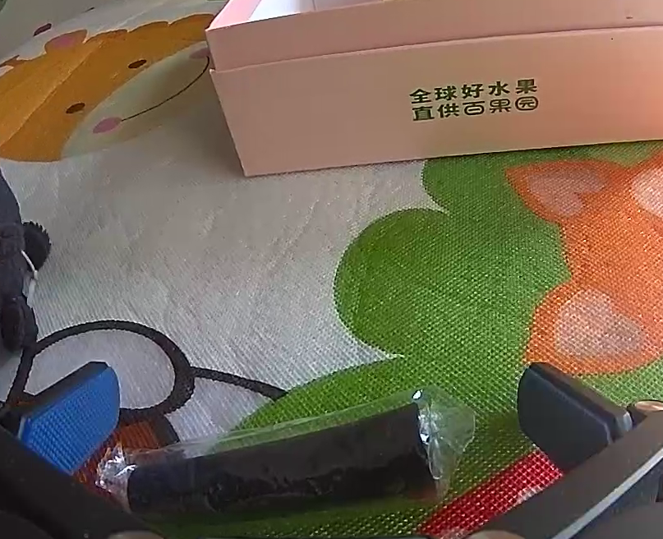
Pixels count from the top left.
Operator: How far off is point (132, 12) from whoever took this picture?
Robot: 20.9 inches
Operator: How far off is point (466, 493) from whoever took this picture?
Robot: 5.6 inches
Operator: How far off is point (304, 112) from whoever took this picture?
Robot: 9.3 inches
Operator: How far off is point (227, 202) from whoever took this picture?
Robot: 10.0 inches
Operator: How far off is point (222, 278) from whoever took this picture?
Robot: 8.6 inches
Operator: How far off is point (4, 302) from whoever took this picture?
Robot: 7.8 inches
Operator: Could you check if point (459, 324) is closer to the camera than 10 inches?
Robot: yes
